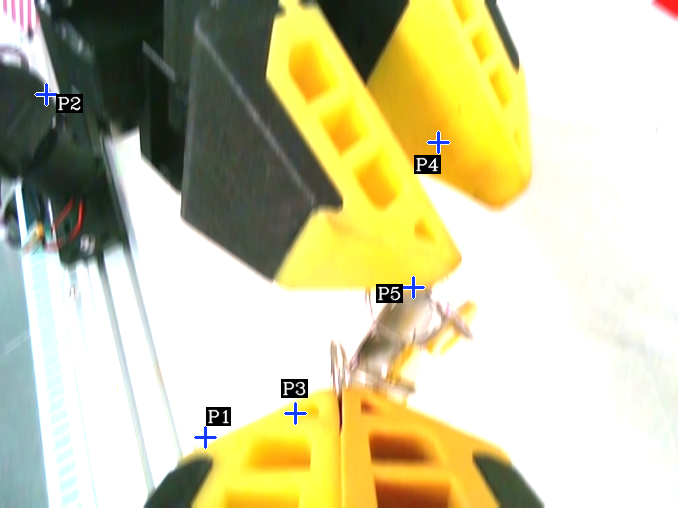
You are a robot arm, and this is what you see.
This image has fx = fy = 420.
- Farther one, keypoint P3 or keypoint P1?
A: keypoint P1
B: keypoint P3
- A
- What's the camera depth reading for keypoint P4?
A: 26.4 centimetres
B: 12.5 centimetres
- B
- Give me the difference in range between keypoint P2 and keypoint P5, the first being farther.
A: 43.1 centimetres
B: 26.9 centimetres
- B
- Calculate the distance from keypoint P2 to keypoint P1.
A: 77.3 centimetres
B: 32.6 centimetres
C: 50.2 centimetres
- B
